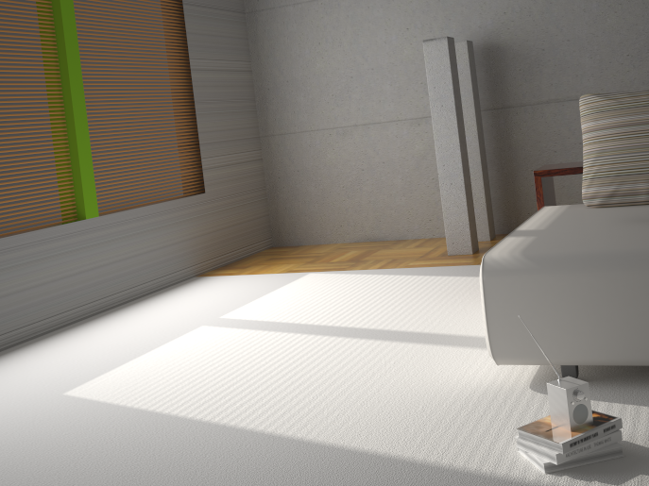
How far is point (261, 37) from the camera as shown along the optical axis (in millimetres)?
7934

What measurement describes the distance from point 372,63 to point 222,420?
4.79 m

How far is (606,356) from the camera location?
318 cm

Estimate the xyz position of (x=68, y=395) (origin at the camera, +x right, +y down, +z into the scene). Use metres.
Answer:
(-1.19, 0.70, 4.04)

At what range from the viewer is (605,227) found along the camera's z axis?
144 inches

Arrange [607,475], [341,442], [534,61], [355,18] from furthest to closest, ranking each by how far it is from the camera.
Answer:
[355,18]
[534,61]
[341,442]
[607,475]

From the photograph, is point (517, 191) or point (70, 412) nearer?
point (70, 412)

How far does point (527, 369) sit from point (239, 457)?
128 centimetres

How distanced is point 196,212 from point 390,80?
2107mm

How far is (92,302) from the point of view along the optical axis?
19.3 feet

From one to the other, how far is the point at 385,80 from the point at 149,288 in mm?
2808

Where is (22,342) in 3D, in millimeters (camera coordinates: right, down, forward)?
(-1861, 600, 5303)

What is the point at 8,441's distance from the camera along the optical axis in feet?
11.5

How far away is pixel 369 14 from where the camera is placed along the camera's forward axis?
7445 mm

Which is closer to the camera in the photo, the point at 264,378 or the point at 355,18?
the point at 264,378

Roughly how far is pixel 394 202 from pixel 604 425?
5125mm

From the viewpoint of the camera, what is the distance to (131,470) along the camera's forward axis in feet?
9.94

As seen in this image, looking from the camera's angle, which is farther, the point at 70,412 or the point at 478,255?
the point at 478,255

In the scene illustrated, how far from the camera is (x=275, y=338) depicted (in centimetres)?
463

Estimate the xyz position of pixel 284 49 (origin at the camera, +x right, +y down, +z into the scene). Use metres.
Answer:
(-0.38, -1.85, 7.85)

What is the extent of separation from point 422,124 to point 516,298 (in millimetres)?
4343

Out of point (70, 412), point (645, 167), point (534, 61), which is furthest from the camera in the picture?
point (534, 61)

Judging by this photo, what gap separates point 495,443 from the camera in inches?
113
